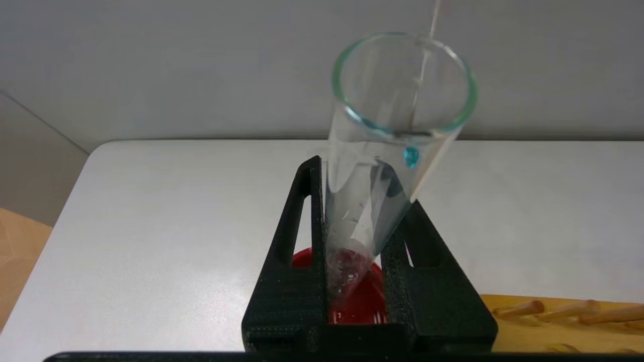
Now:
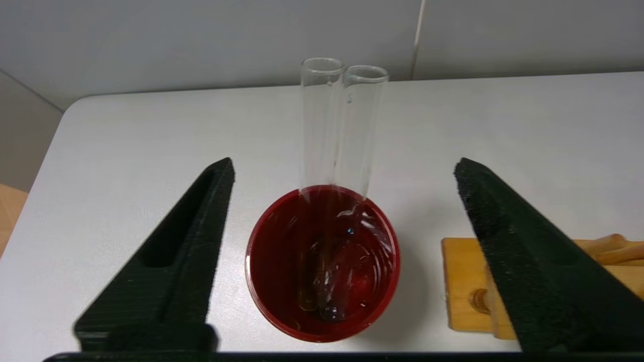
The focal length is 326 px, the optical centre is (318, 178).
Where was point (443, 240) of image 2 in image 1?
hidden
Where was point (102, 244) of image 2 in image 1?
[119, 284]
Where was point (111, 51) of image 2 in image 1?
[141, 106]
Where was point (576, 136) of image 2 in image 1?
[560, 198]
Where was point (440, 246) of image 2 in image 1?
hidden
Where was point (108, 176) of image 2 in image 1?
[128, 218]
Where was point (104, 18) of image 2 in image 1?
[139, 81]
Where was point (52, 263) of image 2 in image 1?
[70, 301]
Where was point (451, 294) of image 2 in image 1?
hidden
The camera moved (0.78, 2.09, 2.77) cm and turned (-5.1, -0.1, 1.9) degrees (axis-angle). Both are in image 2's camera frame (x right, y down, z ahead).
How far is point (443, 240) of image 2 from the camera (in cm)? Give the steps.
Same point in image 1: hidden, so can't triangulate
Estimated depth: about 24.7 cm
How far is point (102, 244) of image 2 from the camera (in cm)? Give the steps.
Same point in image 1: (119, 284)
Lens distortion: small
Corrected for the turn = (119, 284) rotated by (5.1, 0.1, -1.9) degrees = (128, 259)
Disparity in x = 128 - 102 = 26 px
Pixels from centre = 128 - 318 = -190 px
Depth = (focal length * move right - pixels from centre * move ahead) / disparity = (326 * 0.78 - (-190) * 2.77) / 26 = (254.28 - (-526.3)) / 26 = 780.58 / 26 = 30.0 cm
